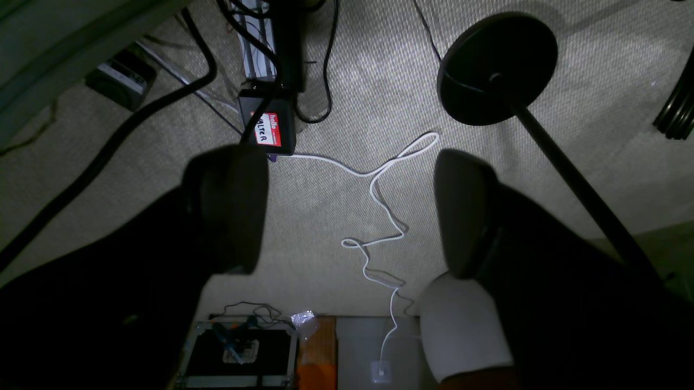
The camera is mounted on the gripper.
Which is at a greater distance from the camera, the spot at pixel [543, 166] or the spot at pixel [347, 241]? The spot at pixel [347, 241] lies farther out.
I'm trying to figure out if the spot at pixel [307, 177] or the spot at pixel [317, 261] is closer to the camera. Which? Pretty sure it's the spot at pixel [307, 177].
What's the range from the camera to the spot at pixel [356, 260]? Roughly 108.1 cm.
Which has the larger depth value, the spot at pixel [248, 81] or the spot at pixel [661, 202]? The spot at pixel [661, 202] sits farther back.
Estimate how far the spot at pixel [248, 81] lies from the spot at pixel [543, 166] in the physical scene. approx 75.0 cm
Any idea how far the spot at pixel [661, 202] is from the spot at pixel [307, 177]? Just about 107.1 cm.
